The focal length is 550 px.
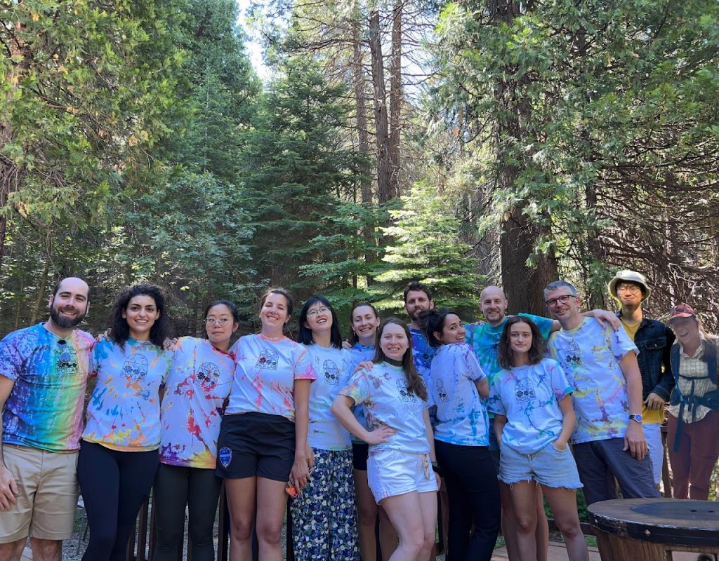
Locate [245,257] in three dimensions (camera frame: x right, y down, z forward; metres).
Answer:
(-2.67, -0.55, 12.84)

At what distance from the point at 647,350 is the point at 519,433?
1.28m

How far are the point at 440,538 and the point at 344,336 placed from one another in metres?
7.93

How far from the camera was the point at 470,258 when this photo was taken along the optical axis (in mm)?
10156

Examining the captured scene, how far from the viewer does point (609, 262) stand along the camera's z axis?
759cm

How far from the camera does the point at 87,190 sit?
24.8 feet

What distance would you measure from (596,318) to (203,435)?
8.69 ft

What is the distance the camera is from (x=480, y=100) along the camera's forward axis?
313 inches

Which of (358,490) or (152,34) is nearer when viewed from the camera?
(358,490)

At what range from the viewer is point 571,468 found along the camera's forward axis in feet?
11.0

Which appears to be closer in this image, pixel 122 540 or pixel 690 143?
pixel 122 540

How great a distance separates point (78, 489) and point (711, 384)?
4601 millimetres

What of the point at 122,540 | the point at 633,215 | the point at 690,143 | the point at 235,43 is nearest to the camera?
the point at 122,540

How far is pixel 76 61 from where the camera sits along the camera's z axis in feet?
24.7

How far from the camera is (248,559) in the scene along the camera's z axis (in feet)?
10.3

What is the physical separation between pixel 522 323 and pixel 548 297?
1.00ft

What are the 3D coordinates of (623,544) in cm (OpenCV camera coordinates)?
(135, 135, 280)

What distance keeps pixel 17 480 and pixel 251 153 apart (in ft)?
41.1

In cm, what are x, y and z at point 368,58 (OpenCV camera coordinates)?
(30, -710, 1750)

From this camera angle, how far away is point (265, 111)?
15109mm

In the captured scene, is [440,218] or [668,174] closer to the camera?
[668,174]

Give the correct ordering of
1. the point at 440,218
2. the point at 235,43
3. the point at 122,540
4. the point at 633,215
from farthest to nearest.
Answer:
the point at 235,43 > the point at 440,218 > the point at 633,215 > the point at 122,540

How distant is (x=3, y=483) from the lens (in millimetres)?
2861
